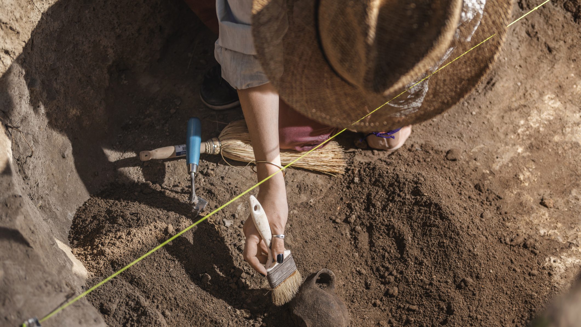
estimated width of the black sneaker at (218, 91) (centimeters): 10
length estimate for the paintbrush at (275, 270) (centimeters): 19
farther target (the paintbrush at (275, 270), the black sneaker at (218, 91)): black sneaker
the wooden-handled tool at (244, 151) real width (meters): 0.08
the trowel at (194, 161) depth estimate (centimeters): 95
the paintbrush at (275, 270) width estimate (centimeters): 5
